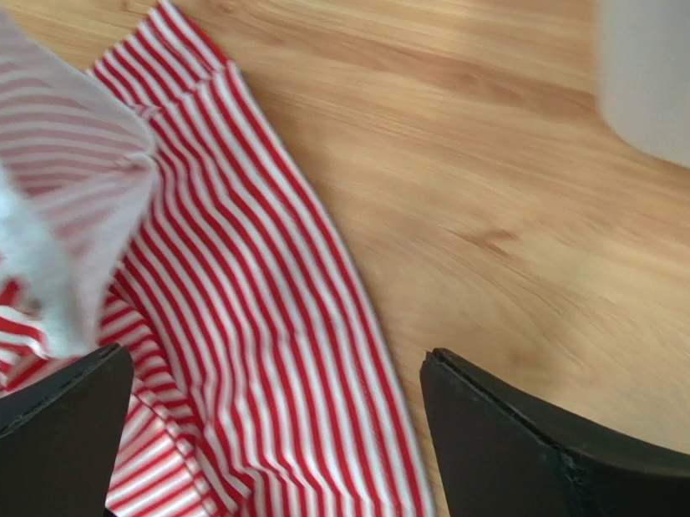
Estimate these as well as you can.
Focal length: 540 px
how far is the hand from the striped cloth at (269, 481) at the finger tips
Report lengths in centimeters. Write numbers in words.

fourteen centimetres

